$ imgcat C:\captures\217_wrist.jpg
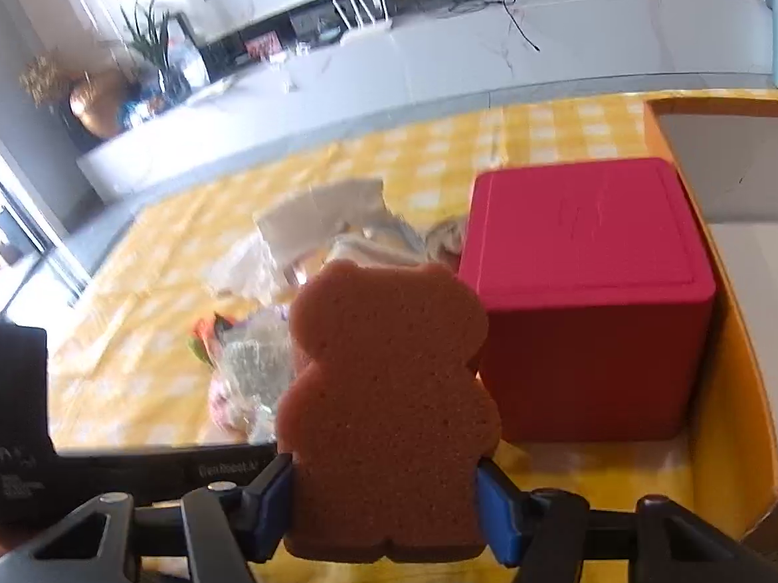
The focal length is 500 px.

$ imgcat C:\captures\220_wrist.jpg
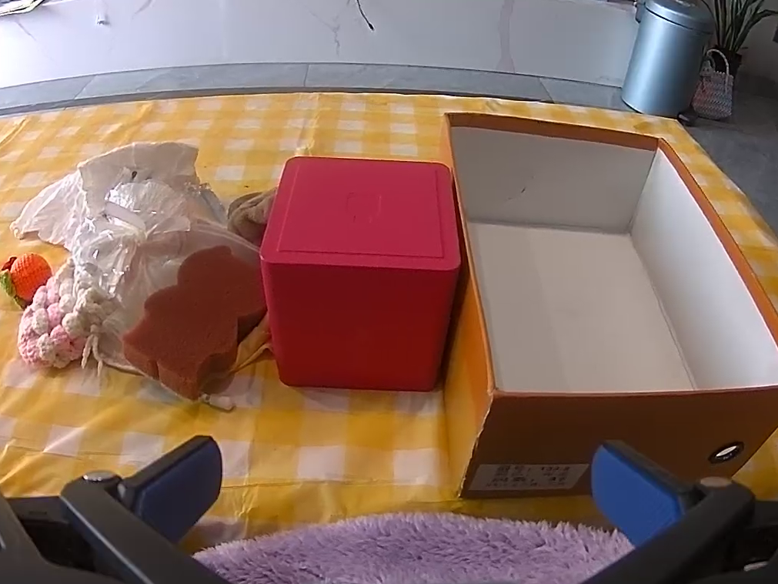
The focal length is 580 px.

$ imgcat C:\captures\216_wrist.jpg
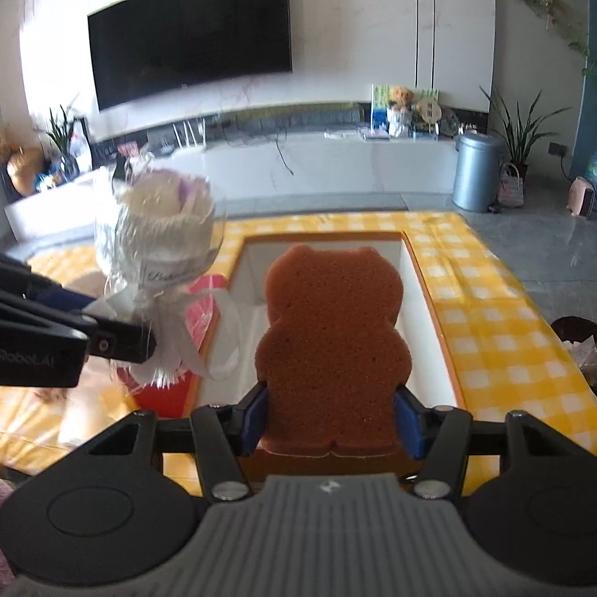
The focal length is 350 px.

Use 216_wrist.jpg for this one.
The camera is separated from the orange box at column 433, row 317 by 31.4cm.
